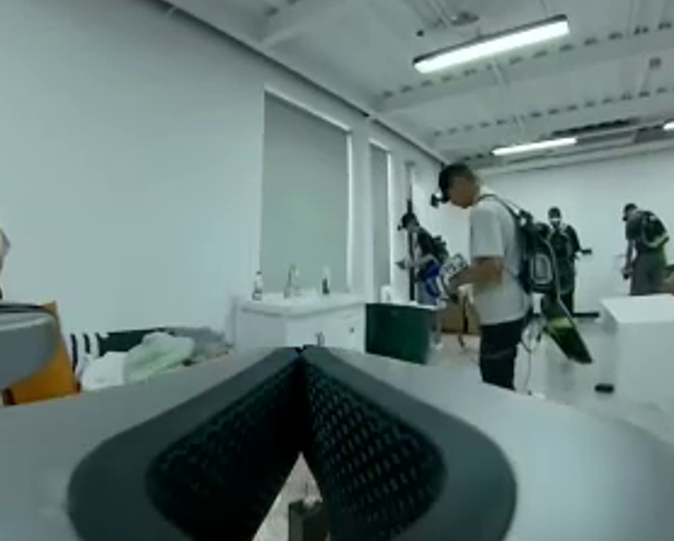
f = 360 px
<question>As seen in the photo, which lies farther from the camera: the point at <98, 120> or the point at <180, 124>?</question>
<answer>point at <180, 124></answer>
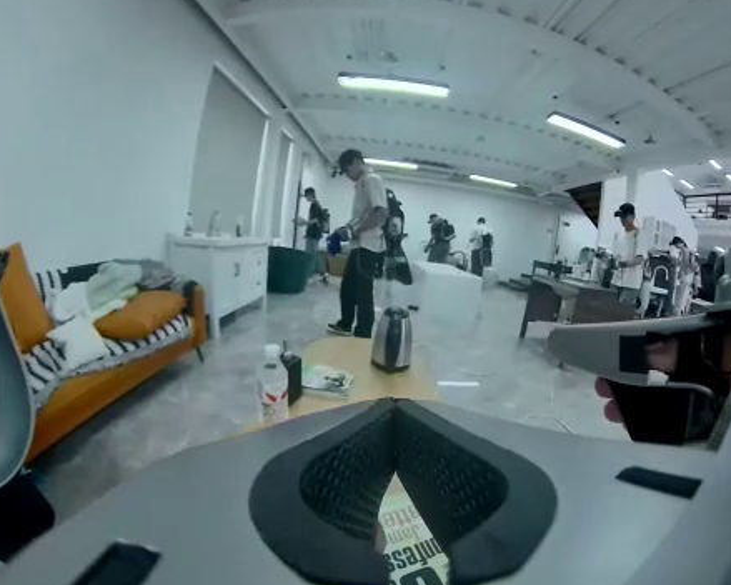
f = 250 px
<question>As seen in the photo, which lies farther from the camera: the point at <179, 217> or the point at <405, 299>?</question>
<answer>point at <405, 299></answer>
